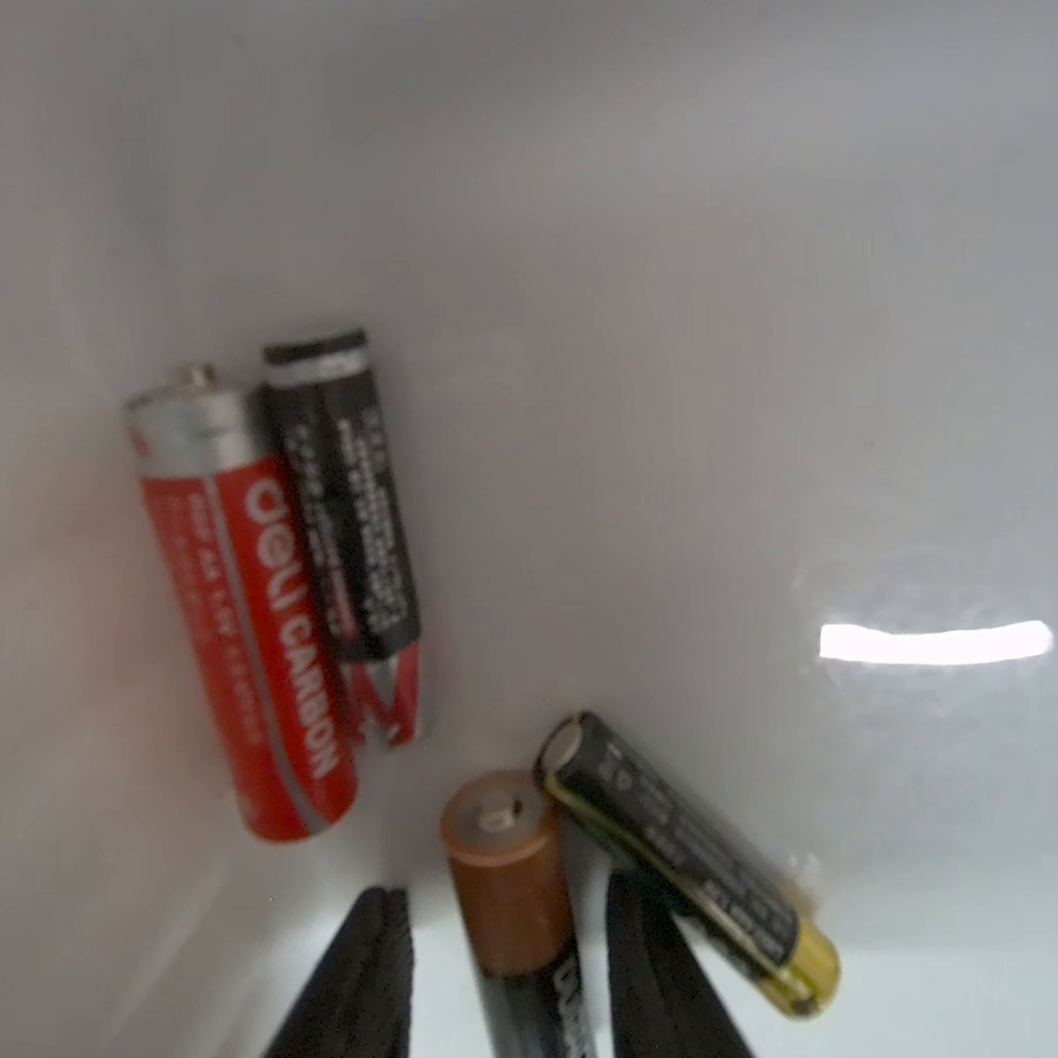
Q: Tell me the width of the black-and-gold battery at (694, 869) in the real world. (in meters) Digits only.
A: 0.01
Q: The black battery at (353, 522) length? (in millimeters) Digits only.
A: 41
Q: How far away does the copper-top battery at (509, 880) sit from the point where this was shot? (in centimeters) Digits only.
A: 8
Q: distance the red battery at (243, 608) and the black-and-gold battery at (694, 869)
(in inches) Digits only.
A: 2
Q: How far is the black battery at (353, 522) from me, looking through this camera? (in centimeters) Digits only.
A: 7
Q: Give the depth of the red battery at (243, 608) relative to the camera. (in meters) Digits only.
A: 0.07
